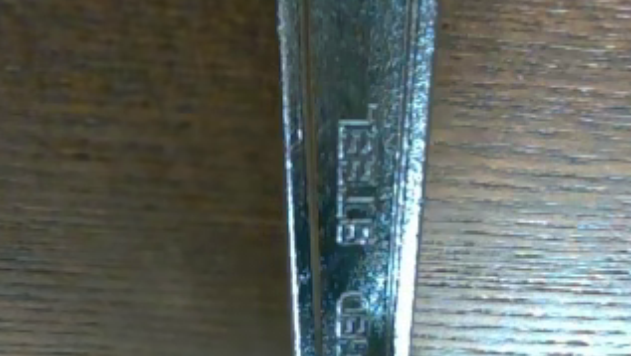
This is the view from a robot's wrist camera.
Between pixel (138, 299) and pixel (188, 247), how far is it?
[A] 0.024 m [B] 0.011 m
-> B
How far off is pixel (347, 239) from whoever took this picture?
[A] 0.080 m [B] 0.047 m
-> A
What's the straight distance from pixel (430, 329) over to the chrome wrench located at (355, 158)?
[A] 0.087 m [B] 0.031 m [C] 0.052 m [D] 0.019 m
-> B
